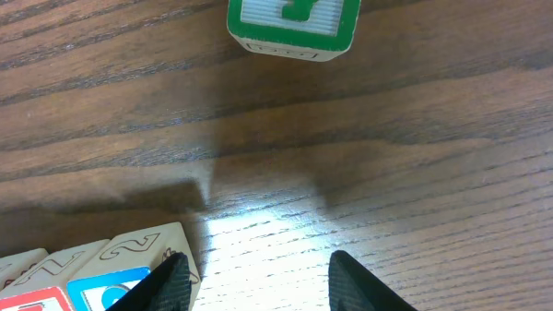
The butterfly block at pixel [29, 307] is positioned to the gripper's left.
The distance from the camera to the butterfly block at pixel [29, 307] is 9.5 centimetres.
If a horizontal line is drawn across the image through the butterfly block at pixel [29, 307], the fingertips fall above it.
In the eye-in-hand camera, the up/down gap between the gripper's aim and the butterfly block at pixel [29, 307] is 1.0 centimetres down.
